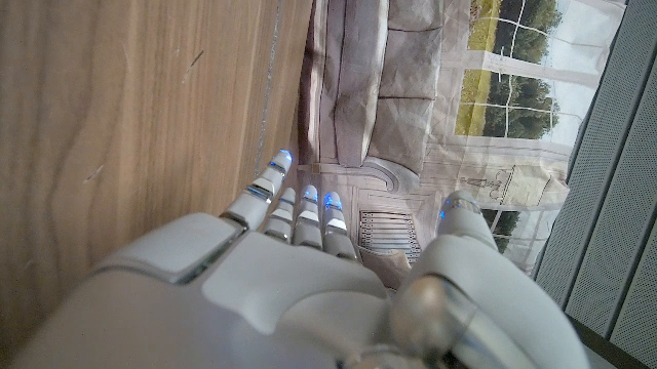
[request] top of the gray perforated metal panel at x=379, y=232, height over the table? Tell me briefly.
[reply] The top of the gray perforated metal panel at x=379, y=232 is 15.6in above the table.
